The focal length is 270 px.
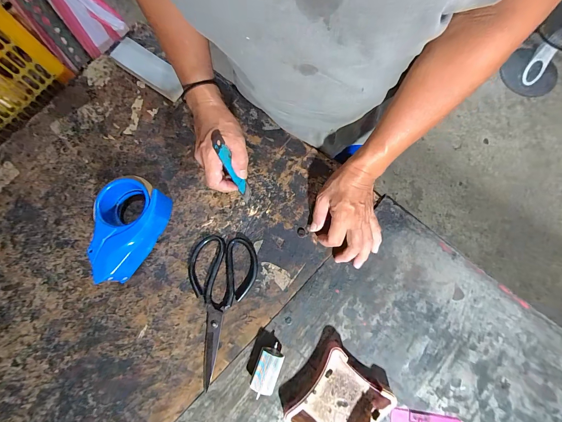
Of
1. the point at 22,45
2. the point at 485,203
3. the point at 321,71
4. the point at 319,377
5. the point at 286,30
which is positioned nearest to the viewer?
the point at 286,30

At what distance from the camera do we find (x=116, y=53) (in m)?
0.519

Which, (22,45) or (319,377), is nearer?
(319,377)

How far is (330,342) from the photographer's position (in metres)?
0.407

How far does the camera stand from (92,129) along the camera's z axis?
0.508 m

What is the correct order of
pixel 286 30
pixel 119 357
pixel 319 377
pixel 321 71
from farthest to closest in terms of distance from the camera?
pixel 119 357
pixel 319 377
pixel 321 71
pixel 286 30

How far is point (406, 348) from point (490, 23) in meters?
0.407

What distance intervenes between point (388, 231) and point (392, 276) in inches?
2.76

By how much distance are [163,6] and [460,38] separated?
1.130 ft

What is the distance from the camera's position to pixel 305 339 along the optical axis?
41.0 centimetres

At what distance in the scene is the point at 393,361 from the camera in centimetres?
40.0

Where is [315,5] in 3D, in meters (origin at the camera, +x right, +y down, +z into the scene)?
(0.026, -0.156, 0.208)

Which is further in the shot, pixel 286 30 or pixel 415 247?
pixel 415 247

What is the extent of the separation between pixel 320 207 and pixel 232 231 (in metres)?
0.152

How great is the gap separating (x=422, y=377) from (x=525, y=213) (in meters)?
1.241

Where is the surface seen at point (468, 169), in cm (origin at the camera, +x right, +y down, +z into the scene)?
(87.8, -19.5, 128.1)

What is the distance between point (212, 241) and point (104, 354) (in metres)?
0.226

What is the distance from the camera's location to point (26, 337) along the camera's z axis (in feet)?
1.359

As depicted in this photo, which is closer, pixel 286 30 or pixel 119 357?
pixel 286 30

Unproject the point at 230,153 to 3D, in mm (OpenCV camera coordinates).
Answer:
(-72, -82, 389)

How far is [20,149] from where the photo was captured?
0.494 meters

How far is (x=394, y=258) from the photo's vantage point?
43.5cm

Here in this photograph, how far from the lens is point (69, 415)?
1.279ft
